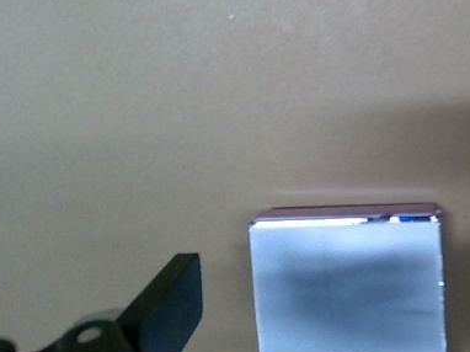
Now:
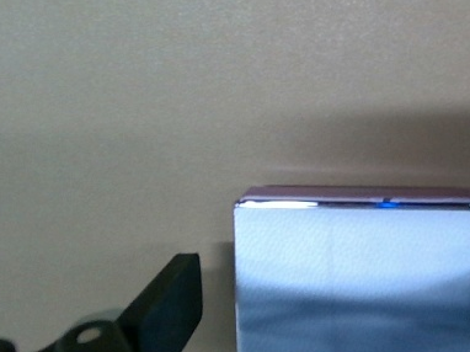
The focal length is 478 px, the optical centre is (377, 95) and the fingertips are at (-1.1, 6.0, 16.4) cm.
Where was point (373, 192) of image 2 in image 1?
[360, 210]
